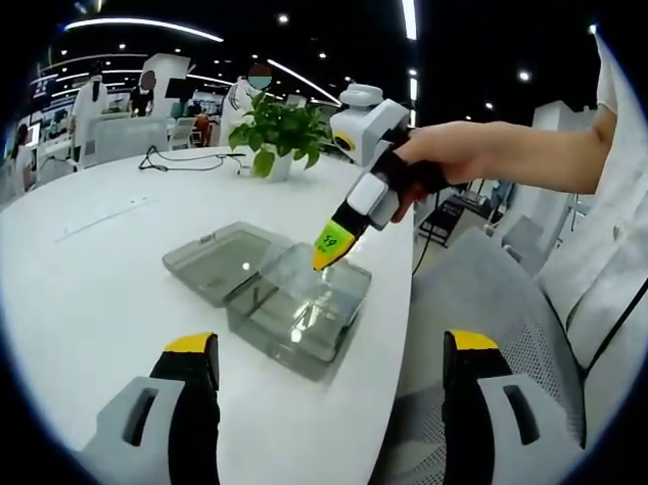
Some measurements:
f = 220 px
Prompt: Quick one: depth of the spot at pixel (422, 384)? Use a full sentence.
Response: The spot at pixel (422, 384) appears at a camera distance of 19.5 cm.

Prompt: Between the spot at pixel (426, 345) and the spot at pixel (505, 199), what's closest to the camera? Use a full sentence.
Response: Of the spot at pixel (505, 199) and the spot at pixel (426, 345), the one nearer the lens is the spot at pixel (426, 345).

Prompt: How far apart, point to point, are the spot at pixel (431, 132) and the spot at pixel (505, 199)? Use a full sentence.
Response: Between the spot at pixel (431, 132) and the spot at pixel (505, 199), the distance is 297.8 cm.

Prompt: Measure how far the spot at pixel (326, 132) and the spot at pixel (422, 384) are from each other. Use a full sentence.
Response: The segment joining the spot at pixel (326, 132) and the spot at pixel (422, 384) has a length of 75.0 cm.

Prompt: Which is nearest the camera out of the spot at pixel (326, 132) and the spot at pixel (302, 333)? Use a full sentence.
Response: The nearer to the camera, of the spot at pixel (326, 132) and the spot at pixel (302, 333), is the spot at pixel (302, 333).

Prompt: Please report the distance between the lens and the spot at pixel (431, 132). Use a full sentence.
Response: The distance from the camera to the spot at pixel (431, 132) is 15.7 cm.

